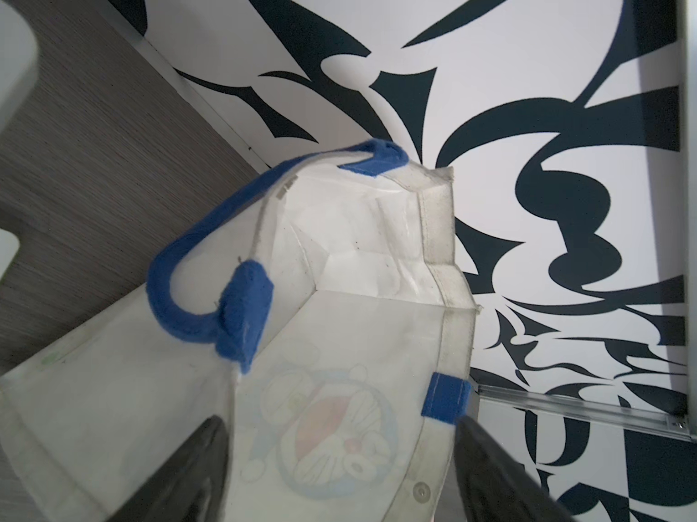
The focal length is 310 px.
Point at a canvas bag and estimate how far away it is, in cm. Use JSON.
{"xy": [327, 357], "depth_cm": 32.1}
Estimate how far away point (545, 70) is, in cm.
24.8
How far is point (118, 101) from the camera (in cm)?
30.2
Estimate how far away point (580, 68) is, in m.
0.239
